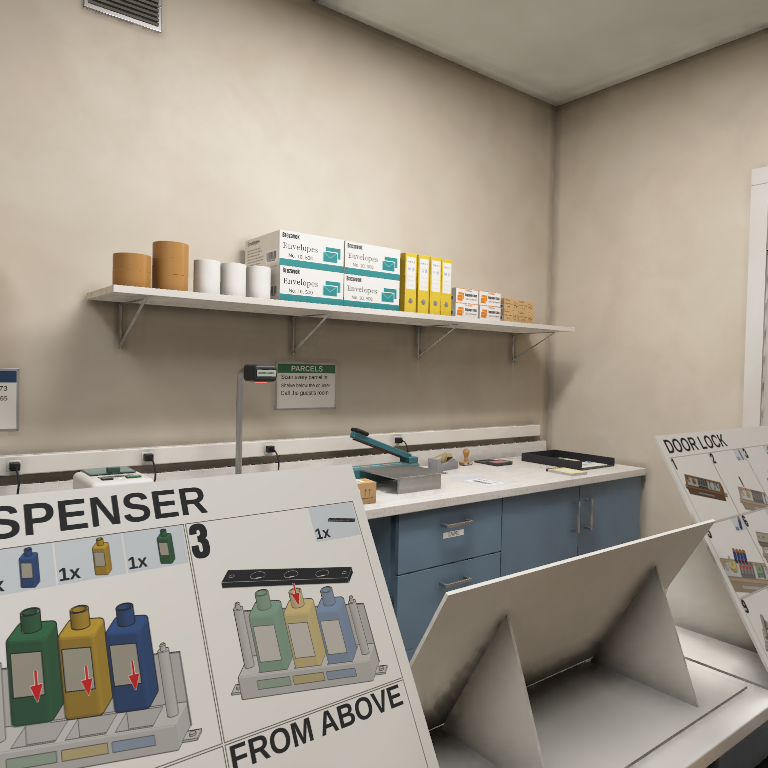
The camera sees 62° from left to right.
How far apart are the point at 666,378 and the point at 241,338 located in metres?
1.896

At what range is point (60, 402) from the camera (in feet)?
6.401

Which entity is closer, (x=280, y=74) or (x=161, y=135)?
(x=161, y=135)

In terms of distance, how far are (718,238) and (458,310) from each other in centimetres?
117.4

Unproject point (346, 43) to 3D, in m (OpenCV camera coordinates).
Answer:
(-0.150, -1.361, 2.546)

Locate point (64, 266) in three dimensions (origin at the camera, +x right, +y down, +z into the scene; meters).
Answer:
(-0.976, -0.359, 1.945)

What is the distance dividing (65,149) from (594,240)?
93.61 inches

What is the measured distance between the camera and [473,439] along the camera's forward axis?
3019mm

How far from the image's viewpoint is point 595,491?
274.2 centimetres

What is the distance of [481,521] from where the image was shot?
230.9cm

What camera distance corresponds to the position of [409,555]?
6.894ft

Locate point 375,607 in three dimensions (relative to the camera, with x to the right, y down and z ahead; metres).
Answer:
(-0.006, 0.163, 0.463)

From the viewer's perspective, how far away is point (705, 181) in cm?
275.6

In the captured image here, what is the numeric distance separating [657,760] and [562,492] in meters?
2.093

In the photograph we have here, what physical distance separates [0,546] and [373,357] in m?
2.346

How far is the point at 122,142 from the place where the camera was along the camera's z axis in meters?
2.036

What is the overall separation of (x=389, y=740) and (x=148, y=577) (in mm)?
192

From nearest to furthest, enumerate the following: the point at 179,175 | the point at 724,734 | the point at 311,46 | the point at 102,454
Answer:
the point at 724,734 → the point at 102,454 → the point at 179,175 → the point at 311,46

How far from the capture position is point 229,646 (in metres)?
0.394

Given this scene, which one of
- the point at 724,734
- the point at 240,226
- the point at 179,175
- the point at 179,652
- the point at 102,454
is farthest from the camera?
the point at 240,226

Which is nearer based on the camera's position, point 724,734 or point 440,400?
point 724,734

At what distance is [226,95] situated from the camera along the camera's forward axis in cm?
224.5

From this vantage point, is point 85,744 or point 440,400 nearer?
point 85,744
